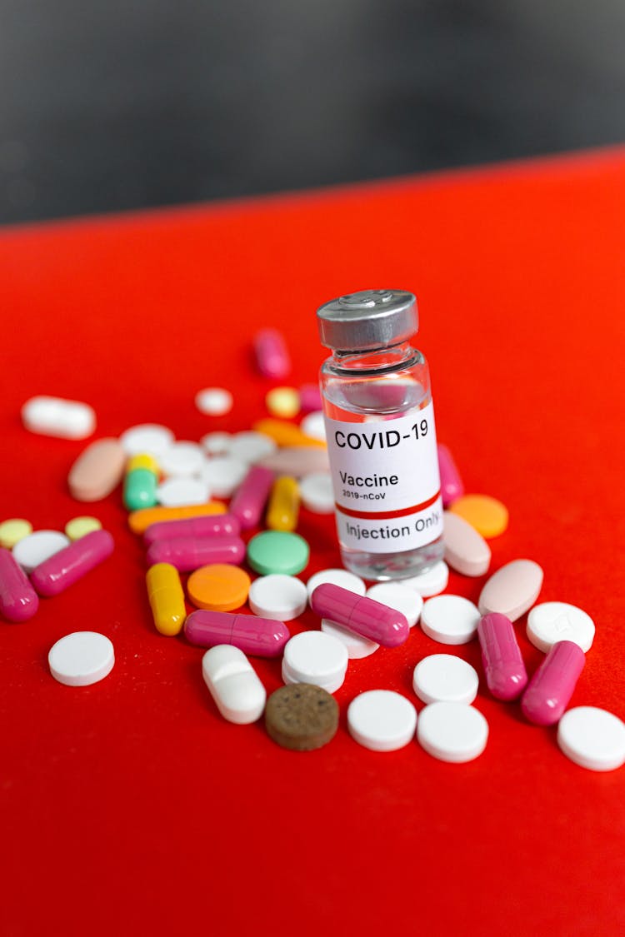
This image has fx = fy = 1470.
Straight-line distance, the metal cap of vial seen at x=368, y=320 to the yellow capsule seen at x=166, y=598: 7.0 cm.
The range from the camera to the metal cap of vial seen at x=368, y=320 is 27.7 cm.
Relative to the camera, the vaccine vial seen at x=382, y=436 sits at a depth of 28.5 cm.
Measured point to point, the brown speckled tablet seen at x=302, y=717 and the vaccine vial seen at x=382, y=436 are 5.7 cm apart.
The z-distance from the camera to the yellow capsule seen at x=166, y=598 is 29.6 cm.
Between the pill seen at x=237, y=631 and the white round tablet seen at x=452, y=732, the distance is 4.8 cm.
